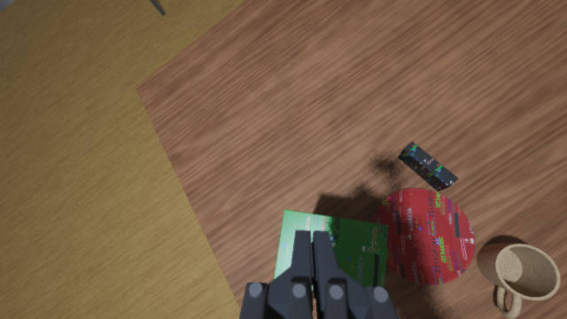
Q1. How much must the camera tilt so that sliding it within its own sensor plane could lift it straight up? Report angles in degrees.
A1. 69

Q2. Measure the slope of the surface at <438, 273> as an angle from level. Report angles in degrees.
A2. 21

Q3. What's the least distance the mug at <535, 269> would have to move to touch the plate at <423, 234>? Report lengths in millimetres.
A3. 9

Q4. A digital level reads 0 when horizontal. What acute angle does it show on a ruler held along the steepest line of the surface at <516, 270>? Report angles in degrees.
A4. 1

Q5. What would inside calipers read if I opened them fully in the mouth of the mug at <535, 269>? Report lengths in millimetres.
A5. 64

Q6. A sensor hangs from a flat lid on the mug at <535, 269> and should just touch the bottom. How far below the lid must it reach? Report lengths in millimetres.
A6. 60

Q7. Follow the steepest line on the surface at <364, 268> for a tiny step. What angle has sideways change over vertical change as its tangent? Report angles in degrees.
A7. 90

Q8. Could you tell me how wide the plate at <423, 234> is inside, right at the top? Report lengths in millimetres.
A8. 155

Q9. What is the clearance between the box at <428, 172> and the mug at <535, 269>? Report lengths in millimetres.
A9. 104

